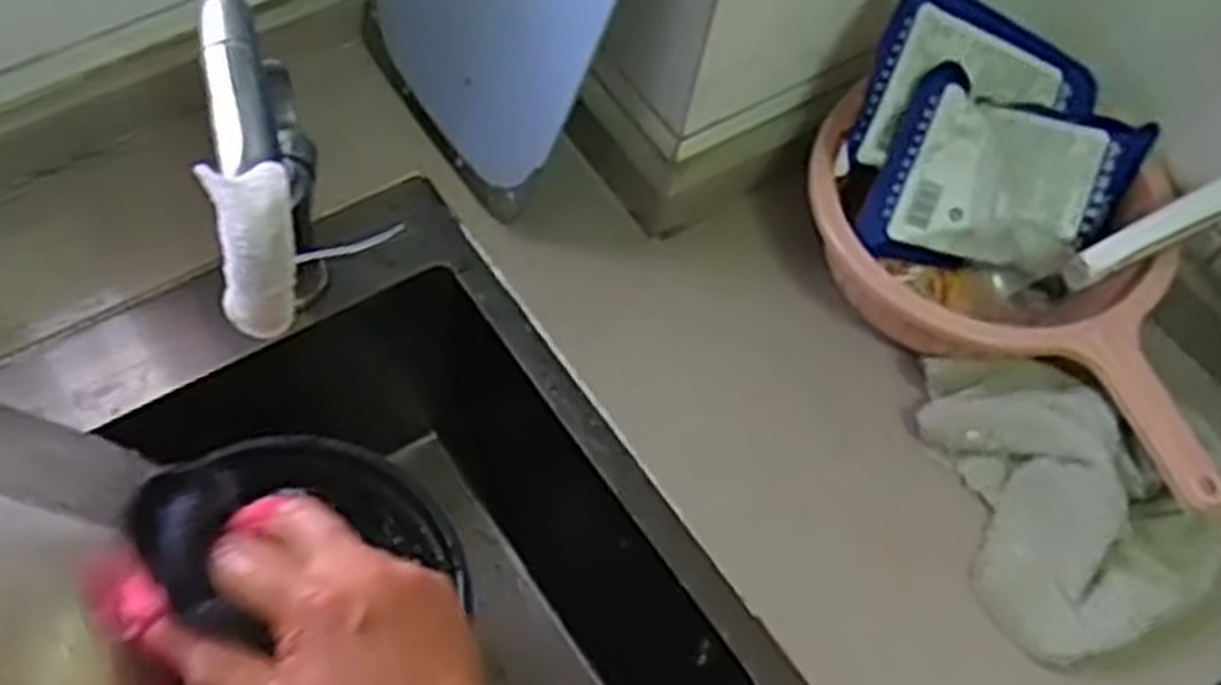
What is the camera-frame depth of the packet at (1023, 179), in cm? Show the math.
Edge pixels: (887, 152), (1115, 224)
Actual span parallel to the image plane ≈ 14.6 cm
Apparent span = √((1115 − 887)² + (224 − 152)²) = 239 px
Focal length ≈ 1120 px
Depth = focal length × actual span / apparent span = 1120 × 14.6 / 239 = 68.4 cm
